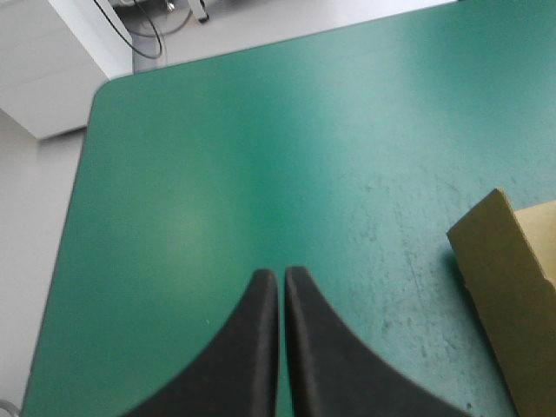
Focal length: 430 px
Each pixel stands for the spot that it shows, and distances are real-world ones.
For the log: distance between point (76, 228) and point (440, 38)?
44.6 cm
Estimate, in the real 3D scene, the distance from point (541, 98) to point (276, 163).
25.9 cm
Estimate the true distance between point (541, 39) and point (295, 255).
33.8 cm
